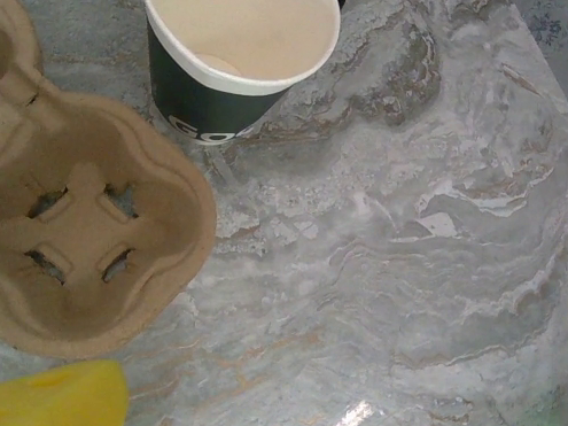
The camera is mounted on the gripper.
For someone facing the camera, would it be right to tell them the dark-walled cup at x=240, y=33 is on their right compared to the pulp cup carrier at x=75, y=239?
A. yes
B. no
B. no
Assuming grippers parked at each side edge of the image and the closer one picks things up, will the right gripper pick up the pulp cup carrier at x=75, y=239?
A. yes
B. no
B. no
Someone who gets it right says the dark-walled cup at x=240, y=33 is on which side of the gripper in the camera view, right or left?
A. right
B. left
B. left
